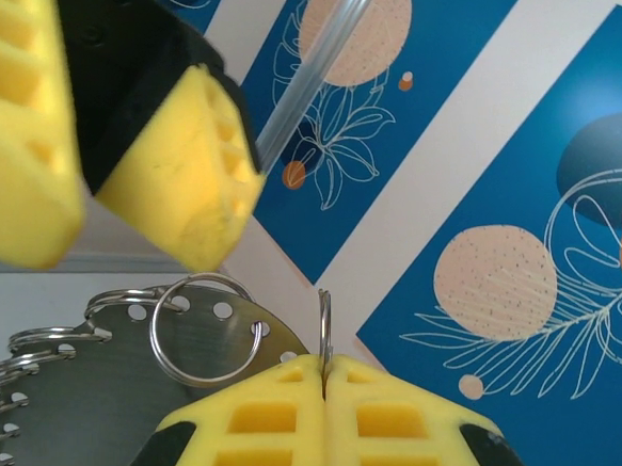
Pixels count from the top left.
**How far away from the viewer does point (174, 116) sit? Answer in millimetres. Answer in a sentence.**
The camera sees point (174, 116) at a depth of 127 millimetres.

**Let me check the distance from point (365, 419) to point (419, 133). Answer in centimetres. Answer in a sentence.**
In the real scene, point (365, 419) and point (419, 133) are separated by 67.8 centimetres, point to point.

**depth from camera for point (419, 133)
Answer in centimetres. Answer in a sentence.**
The distance from the camera to point (419, 133) is 69.6 centimetres.

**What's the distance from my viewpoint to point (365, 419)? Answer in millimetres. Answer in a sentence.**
Point (365, 419) lies at roughly 72 millimetres from the camera.

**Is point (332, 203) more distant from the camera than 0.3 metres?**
Yes.

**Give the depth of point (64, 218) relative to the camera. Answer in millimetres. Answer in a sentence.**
The estimated depth of point (64, 218) from the camera is 70 millimetres.

